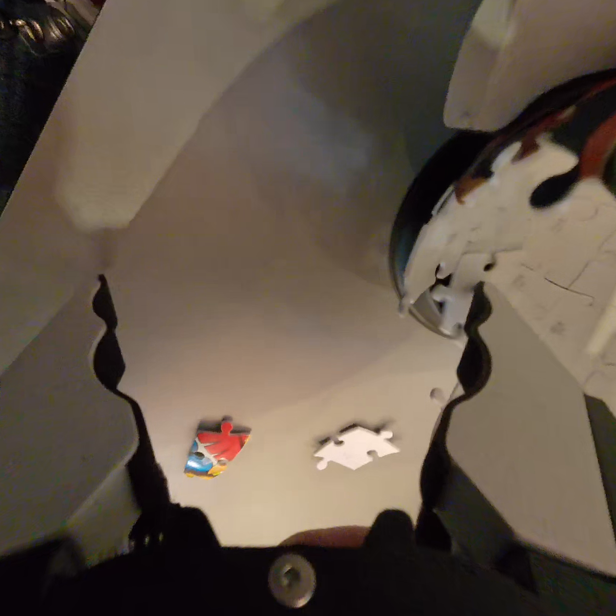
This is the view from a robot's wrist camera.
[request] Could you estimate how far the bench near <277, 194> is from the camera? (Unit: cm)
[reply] 13.4 centimetres
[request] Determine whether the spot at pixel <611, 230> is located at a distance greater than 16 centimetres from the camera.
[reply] no
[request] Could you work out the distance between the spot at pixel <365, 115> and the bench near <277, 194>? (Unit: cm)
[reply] 3.7 centimetres
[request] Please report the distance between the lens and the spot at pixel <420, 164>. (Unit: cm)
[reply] 13.4 centimetres
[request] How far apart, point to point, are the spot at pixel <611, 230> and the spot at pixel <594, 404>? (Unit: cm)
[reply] 5.2 centimetres
